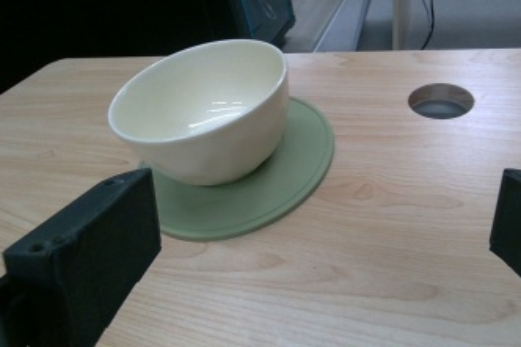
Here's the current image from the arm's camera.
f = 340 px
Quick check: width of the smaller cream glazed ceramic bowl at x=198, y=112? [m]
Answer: 0.114 m or so.
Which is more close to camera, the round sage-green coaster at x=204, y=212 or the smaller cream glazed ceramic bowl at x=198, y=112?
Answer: The round sage-green coaster is nearer the lens.
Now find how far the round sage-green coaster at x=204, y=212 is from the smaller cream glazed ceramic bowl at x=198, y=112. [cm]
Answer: About 9.6 cm, straight-line.
